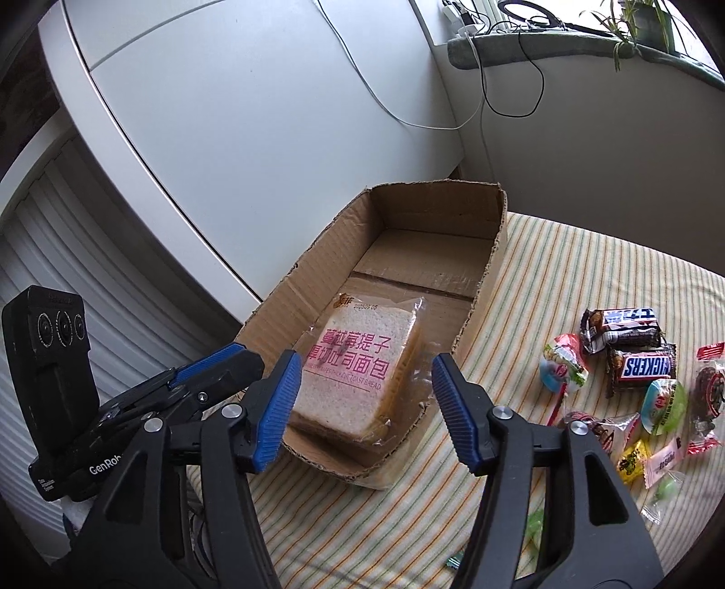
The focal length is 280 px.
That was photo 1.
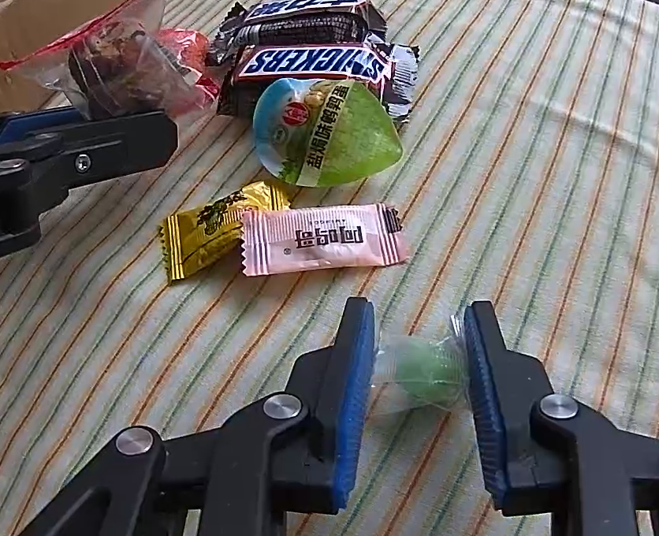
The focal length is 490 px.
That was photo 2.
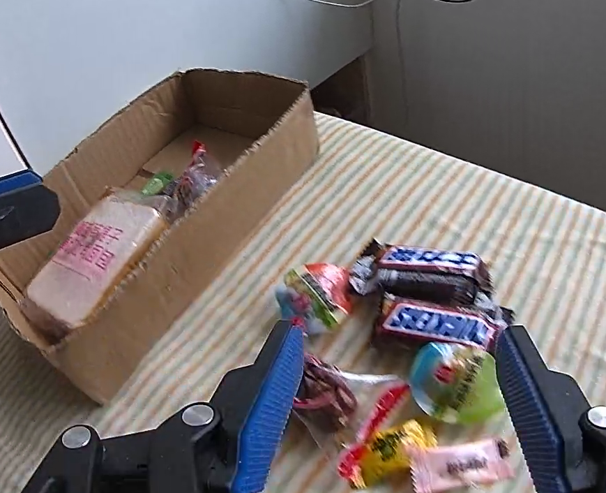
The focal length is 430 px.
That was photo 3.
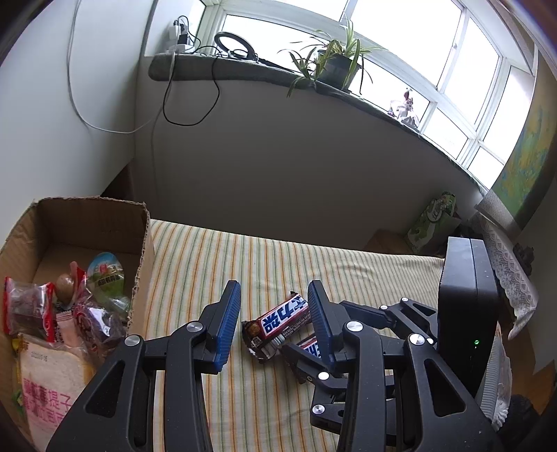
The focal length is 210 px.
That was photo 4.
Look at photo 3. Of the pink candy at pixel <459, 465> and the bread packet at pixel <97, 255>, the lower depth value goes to the pink candy.
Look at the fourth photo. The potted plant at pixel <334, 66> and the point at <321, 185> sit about 0.38 m from each other.
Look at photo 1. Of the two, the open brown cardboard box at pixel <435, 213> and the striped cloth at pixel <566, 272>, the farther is the open brown cardboard box.
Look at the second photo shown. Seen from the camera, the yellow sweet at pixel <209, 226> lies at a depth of 0.15 m.
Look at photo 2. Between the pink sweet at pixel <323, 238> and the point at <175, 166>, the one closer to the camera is the pink sweet at pixel <323, 238>.
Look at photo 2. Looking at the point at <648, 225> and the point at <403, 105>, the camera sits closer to the point at <648, 225>.
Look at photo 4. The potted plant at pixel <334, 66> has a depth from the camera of 0.43 m.
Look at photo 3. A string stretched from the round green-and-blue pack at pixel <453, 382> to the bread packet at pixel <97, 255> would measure 0.22 m.
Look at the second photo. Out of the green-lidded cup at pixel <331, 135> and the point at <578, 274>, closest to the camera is the point at <578, 274>.
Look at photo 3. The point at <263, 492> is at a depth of 0.19 m.
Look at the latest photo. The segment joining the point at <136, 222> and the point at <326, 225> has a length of 0.70 m.
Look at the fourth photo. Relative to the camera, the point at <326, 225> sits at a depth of 0.79 m.
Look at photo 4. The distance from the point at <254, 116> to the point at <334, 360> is 0.56 m.
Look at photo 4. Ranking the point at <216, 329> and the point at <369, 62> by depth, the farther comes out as the point at <369, 62>.
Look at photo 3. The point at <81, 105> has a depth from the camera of 0.41 m.
